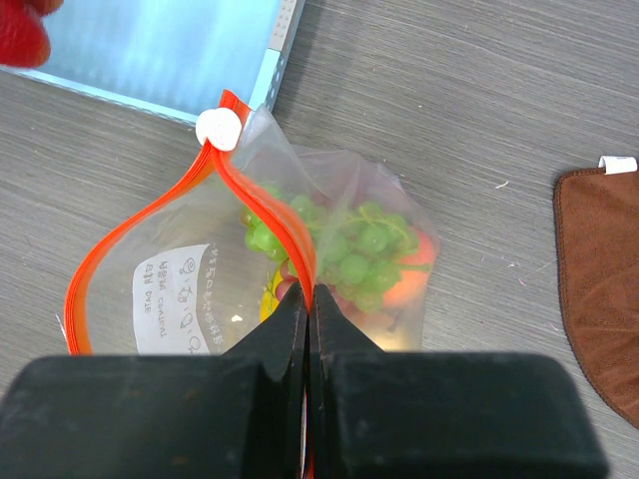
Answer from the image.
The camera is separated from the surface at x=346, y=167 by 14 in.
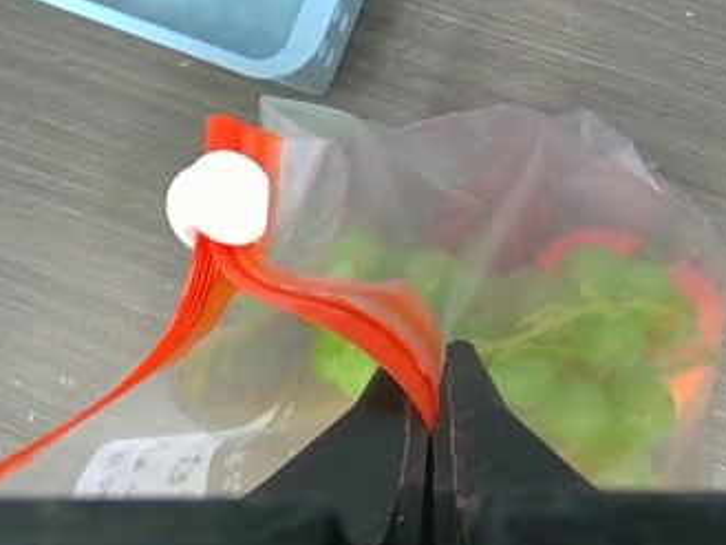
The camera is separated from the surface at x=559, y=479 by 3 in.
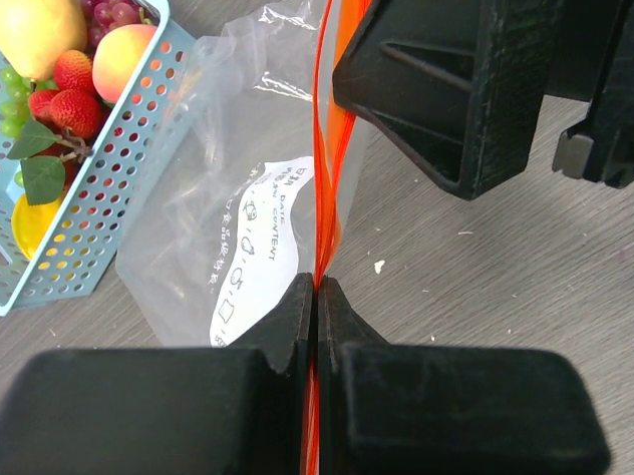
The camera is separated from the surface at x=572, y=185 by 10 in.
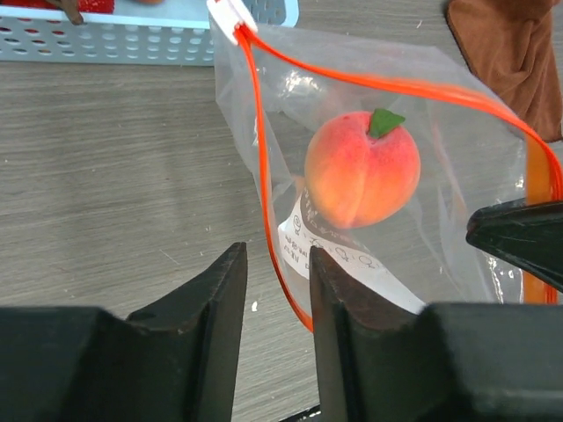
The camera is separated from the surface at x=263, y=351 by 13 in.
